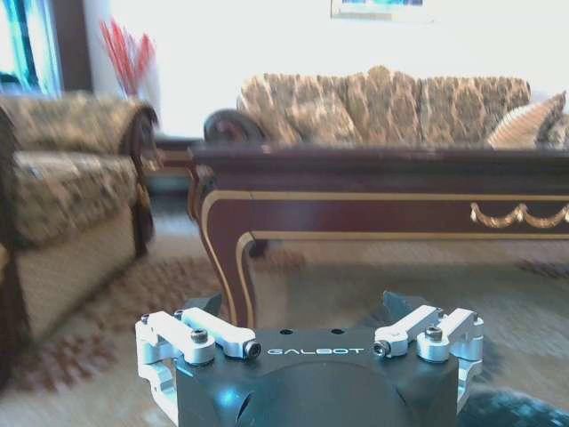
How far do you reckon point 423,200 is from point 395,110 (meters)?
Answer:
1.86 m
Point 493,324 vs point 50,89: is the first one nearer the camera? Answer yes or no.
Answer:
yes
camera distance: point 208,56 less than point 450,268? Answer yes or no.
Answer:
no
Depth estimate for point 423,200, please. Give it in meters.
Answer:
0.78 m
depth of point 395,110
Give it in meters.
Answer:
2.43 m
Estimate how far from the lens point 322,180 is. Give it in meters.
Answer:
0.76 m
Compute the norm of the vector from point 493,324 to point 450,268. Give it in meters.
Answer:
0.45 m
